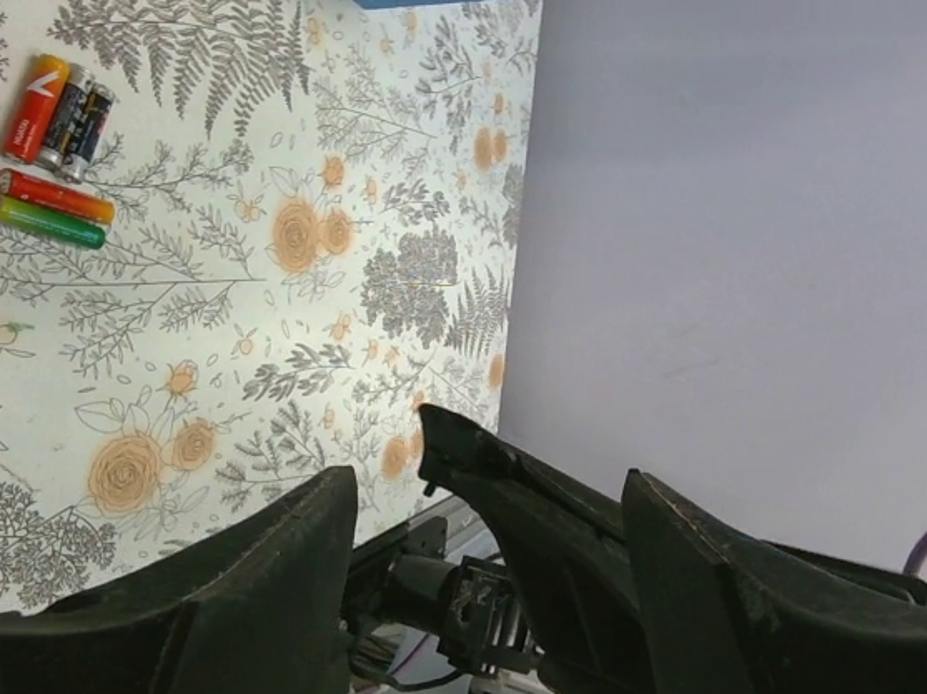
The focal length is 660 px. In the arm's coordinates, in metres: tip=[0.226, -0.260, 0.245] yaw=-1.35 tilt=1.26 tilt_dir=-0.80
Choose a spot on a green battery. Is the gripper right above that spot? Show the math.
Green battery: at (14, 212)
Where the gripper would land: left of the image
Error right in the image ≈ 0.050 m
Error up in the image ≈ 0.052 m
Image right, in the arm's axes = (cos(yaw), sin(yaw)) = (cos(-1.35), sin(-1.35)) = (0.219, -0.976)
Image up, in the arm's axes = (-sin(yaw), cos(yaw)) = (0.976, 0.219)
Move = error right × image right + error up × image up = 0.050 × (0.219, -0.976) + 0.052 × (0.976, 0.219) = (0.062, -0.037) m
Target = tip + move = (0.226, -0.260) + (0.062, -0.037) = (0.288, -0.297) m
Length of the move = √(0.062² + (-0.037)²) = 0.072 m
Lined up (within 0.02 m)? 0.072 ≥ 0.02, so no
